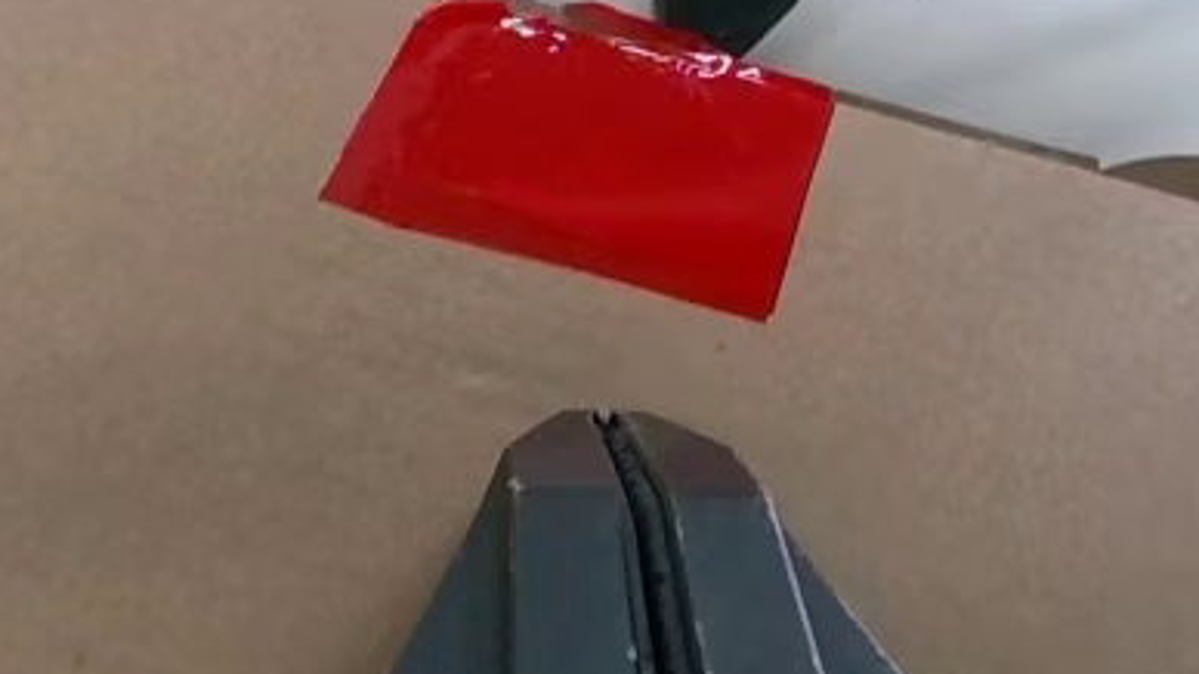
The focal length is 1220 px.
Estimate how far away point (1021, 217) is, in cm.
11.7
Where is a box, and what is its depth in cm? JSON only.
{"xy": [44, 452], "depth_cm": 9.8}
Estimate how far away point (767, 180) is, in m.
0.118
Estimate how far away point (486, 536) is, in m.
0.079
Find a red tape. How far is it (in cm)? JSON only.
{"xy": [628, 156], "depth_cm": 11.9}
